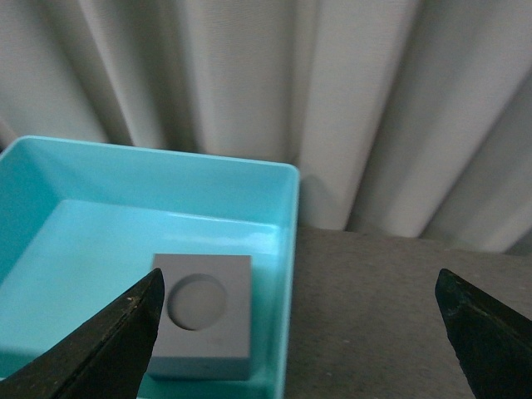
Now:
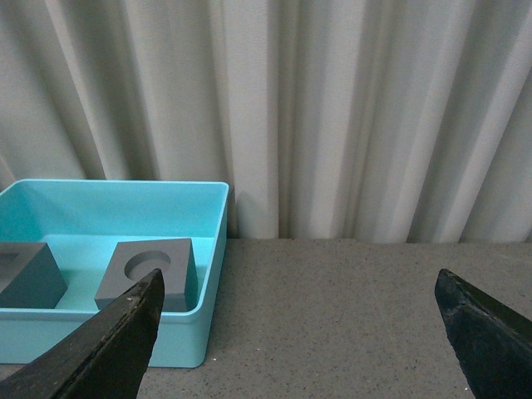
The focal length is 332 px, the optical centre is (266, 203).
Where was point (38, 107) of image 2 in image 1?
[34, 42]
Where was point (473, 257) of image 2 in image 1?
out of view
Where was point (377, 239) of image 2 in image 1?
[468, 242]
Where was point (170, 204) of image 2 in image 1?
[218, 184]
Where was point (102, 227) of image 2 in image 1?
[130, 198]
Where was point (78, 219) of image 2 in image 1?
[101, 187]
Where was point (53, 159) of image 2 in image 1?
[63, 114]
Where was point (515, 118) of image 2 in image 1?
out of view
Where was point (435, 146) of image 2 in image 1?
out of view
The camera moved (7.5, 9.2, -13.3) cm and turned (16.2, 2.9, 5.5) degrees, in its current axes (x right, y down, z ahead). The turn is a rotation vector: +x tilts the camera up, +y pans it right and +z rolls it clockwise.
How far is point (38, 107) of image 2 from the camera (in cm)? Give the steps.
Match in image 1: (34, 42)
Lens distortion: small
Without the rotation = (34, 42) rotated by (-16.2, -2.9, -5.5) degrees = (19, 165)
Shift in y = 165 - 107 = 58 px
Pixels from centre = 165 - 203 = -38 px
Depth = (focal length * move down - pixels from centre * move ahead) / shift = (332 * 9.2 - (-38) * (-13.3)) / 58 = (3054.4 - 505.4) / 58 = 2549 / 58 = 43.9 cm
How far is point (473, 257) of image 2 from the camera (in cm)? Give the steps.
Match in image 1: out of view, so can't triangulate
Depth by eye ~ 52.2 cm
